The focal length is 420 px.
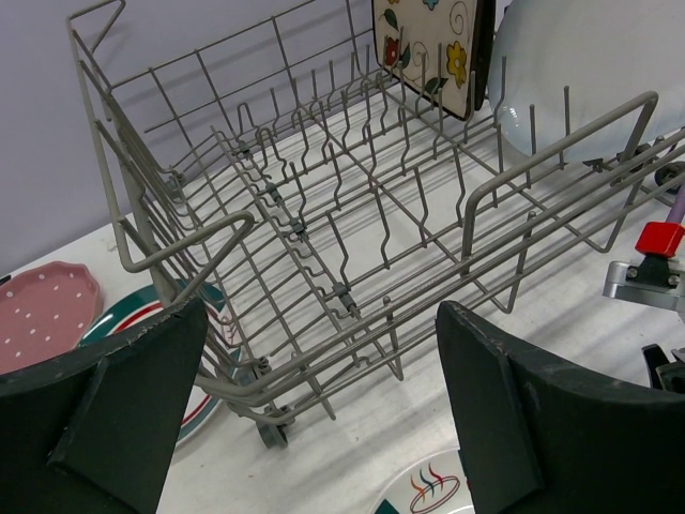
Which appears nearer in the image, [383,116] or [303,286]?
[303,286]

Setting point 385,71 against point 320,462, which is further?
point 385,71

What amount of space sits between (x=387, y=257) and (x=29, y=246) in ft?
1.664

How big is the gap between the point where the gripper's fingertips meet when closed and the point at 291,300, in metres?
0.301

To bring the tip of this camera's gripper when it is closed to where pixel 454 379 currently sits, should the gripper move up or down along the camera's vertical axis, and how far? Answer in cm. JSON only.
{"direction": "down", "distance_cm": 1.9}

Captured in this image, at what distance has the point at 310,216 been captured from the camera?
0.516 metres

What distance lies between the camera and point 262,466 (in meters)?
0.356

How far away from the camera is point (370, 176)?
521 millimetres

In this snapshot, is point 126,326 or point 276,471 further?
point 126,326

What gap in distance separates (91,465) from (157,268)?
0.170 metres

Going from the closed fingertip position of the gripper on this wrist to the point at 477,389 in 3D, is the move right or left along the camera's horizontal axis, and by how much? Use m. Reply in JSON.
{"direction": "right", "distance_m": 0.042}

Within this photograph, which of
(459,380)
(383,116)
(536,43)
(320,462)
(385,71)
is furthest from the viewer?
(385,71)

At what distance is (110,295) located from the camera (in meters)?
0.520

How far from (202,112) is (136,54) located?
0.107 m

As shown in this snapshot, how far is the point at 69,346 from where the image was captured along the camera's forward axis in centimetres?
47.0

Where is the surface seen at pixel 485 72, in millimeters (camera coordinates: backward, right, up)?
(-466, 169, 211)

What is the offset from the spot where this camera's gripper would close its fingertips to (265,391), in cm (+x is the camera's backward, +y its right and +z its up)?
(-9.9, -3.5, -6.0)

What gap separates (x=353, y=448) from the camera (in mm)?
349

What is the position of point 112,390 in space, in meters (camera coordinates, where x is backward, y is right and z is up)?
(-0.090, -0.048, -0.028)

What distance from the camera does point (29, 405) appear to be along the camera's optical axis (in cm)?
6.6

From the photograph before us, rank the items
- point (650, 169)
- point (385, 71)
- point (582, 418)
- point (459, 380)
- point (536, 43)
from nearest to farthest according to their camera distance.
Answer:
point (582, 418), point (459, 380), point (650, 169), point (536, 43), point (385, 71)

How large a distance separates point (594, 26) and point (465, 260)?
1.007 feet

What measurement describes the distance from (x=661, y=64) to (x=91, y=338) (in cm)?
60.9

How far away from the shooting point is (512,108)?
0.479m

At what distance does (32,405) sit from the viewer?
0.219ft

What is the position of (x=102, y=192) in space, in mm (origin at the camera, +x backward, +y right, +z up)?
(-588, -327, 97)

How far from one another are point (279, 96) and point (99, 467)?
60.5 cm
